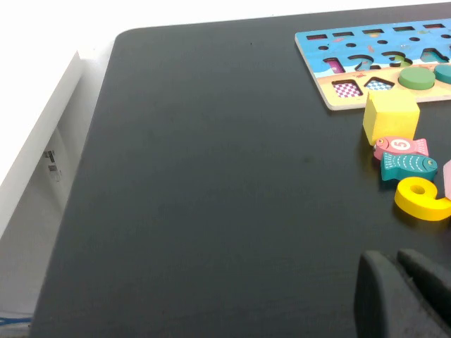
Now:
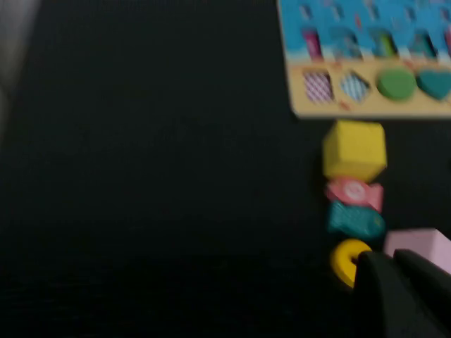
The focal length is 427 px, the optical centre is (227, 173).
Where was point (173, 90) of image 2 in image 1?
[219, 104]
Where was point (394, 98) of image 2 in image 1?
[418, 87]
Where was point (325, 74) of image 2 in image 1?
[351, 81]
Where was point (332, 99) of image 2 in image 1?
[361, 95]
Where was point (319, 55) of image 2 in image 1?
[342, 72]
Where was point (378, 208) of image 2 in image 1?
[426, 153]
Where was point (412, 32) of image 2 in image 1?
[421, 50]
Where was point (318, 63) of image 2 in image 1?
[342, 76]
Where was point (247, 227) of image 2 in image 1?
[302, 181]
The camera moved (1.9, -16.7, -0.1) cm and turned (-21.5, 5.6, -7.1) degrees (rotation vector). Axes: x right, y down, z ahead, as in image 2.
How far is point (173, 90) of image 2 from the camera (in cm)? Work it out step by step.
Same point in image 1: (219, 104)
Lens distortion: small
With the camera's turn undone = (219, 104) rotated by (21.5, -5.6, 7.1) degrees = (193, -84)
Shift in y = -84 - 90 = -174 px
Pixels from centre = -84 - 173 = -257 px
Depth = (focal length * move down - pixels from centre * move ahead) / shift = (427 * (-16.7) - (-257) * (-0.1)) / (-174) = (-7130.9 - 25.7) / (-174) = -7156.6 / (-174) = 41.1 cm
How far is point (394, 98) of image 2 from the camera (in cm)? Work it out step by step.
Same point in image 1: (418, 87)
Lens distortion: small
With the camera's turn undone = (418, 87) rotated by (21.5, -5.6, 7.1) degrees = (414, -68)
Shift in y = -68 - 98 = -166 px
Pixels from centre = -68 - 173 = -241 px
Depth = (focal length * move down - pixels from centre * move ahead) / shift = (427 * (-16.7) - (-241) * (-0.1)) / (-166) = (-7130.9 - 24.1) / (-166) = -7155 / (-166) = 43.1 cm
